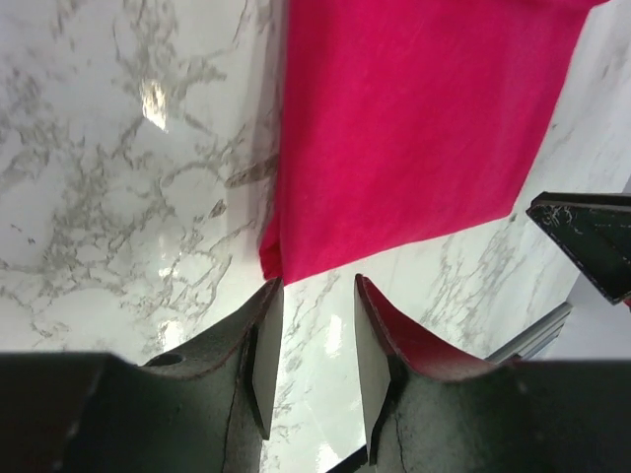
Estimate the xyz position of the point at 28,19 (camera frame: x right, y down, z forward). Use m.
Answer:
(-0.076, -0.057, 0.100)

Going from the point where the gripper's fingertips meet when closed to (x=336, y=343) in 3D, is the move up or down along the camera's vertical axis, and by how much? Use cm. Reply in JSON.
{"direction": "down", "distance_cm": 5.3}

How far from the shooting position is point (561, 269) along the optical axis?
55.6 centimetres

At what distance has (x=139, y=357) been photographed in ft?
0.55

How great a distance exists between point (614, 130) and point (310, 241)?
0.43 meters

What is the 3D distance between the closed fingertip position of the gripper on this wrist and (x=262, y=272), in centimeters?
5.0

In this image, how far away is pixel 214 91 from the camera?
137 millimetres

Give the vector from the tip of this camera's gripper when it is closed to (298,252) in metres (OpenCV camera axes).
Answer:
(-0.009, -0.012, 0.029)

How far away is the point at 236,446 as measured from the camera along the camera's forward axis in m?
0.07

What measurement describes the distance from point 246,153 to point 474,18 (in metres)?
0.13

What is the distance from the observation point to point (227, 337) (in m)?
0.09

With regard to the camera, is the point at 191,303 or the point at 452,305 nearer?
the point at 191,303

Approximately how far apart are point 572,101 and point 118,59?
352 millimetres

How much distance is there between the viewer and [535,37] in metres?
0.22

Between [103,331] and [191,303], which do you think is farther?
[191,303]

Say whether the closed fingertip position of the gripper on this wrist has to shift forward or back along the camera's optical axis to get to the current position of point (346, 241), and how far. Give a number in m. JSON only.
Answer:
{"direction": "forward", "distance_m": 0.046}

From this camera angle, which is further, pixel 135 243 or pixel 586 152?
pixel 586 152

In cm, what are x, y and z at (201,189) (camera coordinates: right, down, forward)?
(-4.7, -1.9, 15.1)

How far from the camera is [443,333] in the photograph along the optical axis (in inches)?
14.85

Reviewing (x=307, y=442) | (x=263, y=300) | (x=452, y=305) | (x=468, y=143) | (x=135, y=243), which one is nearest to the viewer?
(x=263, y=300)

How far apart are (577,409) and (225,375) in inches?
1.90

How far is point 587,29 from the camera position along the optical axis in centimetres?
28.6

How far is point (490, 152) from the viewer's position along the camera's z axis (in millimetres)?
244

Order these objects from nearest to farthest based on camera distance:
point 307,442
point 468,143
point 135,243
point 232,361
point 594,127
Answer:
point 232,361
point 135,243
point 468,143
point 307,442
point 594,127

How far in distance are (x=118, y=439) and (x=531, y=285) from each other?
0.55 meters

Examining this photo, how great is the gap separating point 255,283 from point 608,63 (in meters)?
0.37

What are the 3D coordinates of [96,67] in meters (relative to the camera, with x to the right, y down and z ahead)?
(-0.066, -0.050, 0.113)
